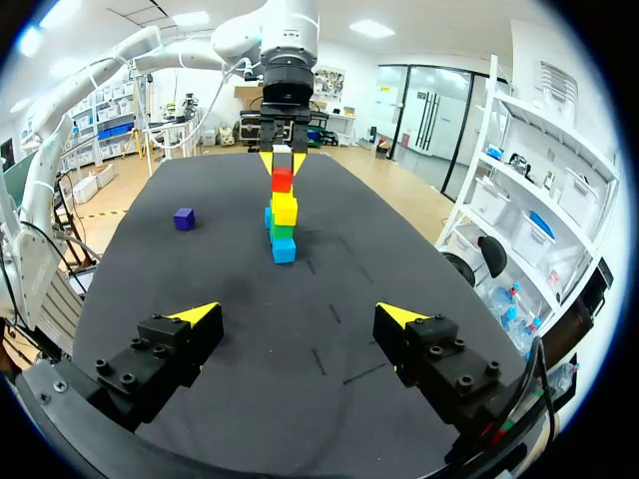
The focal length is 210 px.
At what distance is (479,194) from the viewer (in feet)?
3.437

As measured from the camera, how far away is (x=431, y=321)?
66 millimetres

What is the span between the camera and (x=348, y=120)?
13.984 ft

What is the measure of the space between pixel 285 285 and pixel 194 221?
0.742ft

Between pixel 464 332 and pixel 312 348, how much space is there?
240 millimetres

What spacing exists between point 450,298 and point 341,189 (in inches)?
15.90

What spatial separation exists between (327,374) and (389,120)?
4.889 m

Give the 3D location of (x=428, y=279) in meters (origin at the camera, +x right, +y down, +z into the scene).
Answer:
(0.216, 0.084, 0.323)

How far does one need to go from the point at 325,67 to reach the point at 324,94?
2.116 ft

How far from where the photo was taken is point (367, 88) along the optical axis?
153.58 inches

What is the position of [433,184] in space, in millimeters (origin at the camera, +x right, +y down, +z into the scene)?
(2278, -872, 3227)

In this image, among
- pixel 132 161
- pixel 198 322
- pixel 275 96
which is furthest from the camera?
pixel 132 161

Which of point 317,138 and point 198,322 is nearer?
point 198,322

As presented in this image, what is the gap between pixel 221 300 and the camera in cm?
25.1

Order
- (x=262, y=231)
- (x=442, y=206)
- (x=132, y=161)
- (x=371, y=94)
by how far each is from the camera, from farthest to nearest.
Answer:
(x=371, y=94) → (x=132, y=161) → (x=442, y=206) → (x=262, y=231)

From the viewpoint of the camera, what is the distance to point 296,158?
304 millimetres

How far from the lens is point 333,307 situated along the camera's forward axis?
0.266m

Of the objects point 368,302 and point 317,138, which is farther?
point 317,138

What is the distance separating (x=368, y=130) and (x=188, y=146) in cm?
394.2

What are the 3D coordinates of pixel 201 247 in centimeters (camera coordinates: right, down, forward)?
(-17.7, 2.6, 32.4)

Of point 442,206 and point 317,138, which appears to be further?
point 317,138

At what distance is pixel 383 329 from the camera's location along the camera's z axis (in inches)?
3.45

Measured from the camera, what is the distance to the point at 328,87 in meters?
3.725
